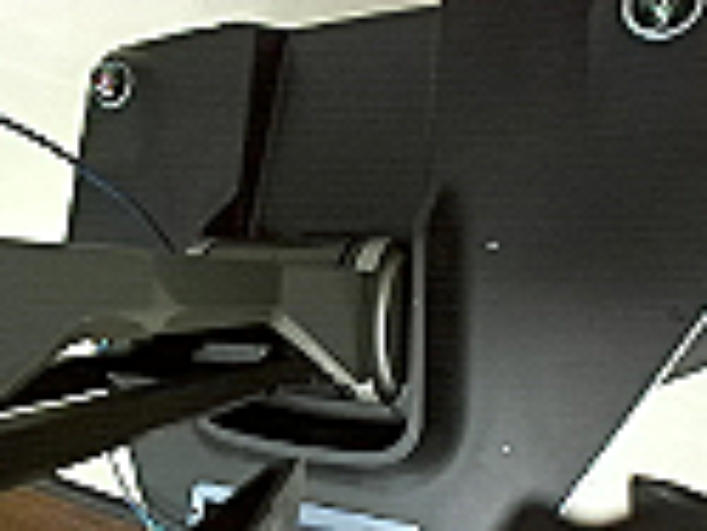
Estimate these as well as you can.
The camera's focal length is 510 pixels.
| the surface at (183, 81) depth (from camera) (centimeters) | 55.0 |
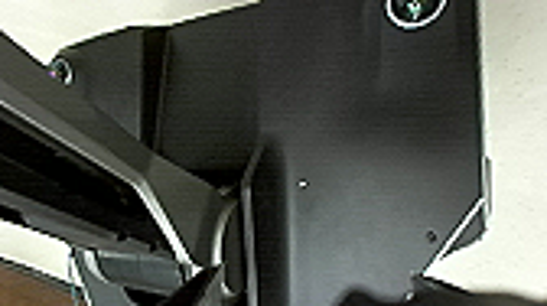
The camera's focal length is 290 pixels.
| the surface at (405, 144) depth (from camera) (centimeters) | 29.6 |
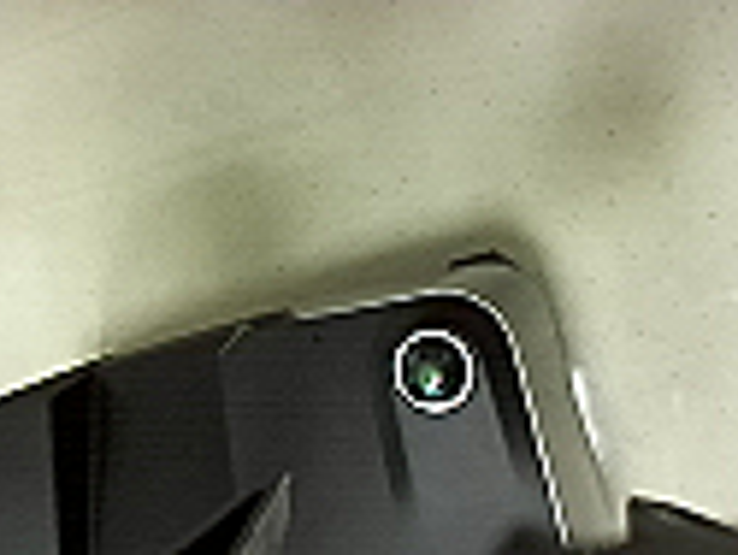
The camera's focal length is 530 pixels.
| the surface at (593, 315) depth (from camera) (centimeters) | 58.0 |
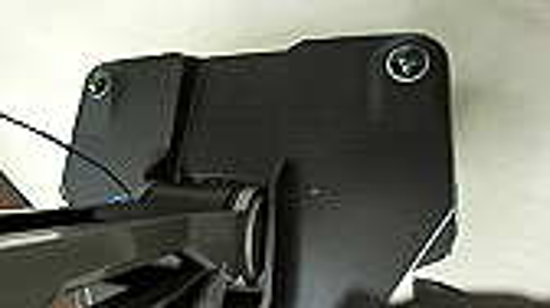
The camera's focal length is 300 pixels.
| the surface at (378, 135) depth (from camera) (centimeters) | 40.4 |
